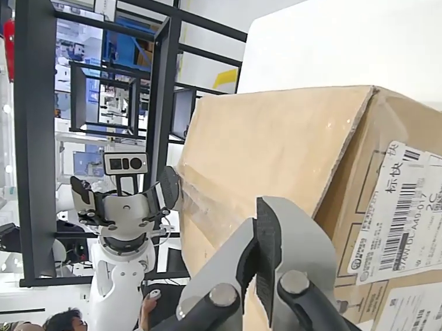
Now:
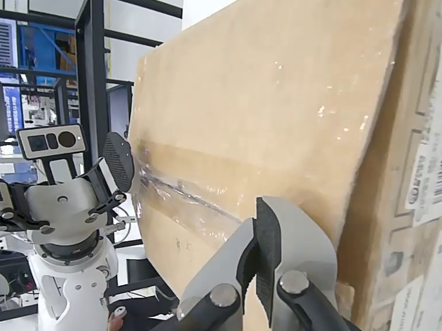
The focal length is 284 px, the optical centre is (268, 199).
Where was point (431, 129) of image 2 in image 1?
[372, 221]
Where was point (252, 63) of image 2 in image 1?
[267, 141]
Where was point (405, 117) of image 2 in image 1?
[348, 214]
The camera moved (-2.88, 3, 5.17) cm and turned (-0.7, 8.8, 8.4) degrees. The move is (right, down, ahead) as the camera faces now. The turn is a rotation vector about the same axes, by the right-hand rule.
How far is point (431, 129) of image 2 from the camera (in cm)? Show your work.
In image 1: (372, 221)
Lens distortion: too large to triangulate
Depth ≈ 10.9 cm
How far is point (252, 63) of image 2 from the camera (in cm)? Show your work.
In image 1: (267, 141)
Lens distortion: small
Without the rotation = (267, 141) rotated by (0.7, -8.8, -8.4) degrees = (214, 141)
Parallax in y = 141 - 63 = 78 px
Pixels from centre = 141 - 199 = -58 px
Depth = (focal length · move down - pixels from centre · move ahead) / parallax = (284 · 3 - (-58) · 5.17) / 78 = (852 - (-299.86)) / 78 = 1151.86 / 78 = 14.8 cm
